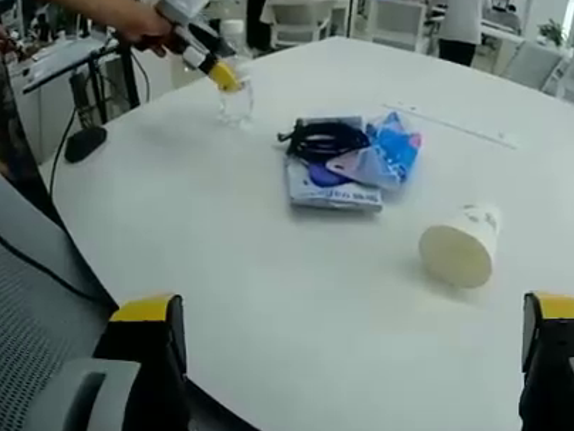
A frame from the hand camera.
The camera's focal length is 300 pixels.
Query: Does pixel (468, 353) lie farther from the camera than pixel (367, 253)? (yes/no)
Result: No.
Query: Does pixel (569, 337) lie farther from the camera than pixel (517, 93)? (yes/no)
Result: No.
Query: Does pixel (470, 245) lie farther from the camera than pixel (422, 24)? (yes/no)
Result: No.
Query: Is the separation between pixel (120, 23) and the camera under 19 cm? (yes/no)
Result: No.
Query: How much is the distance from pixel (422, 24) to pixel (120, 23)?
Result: 242.2 cm.
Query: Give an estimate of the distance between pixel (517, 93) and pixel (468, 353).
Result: 88.8 cm.
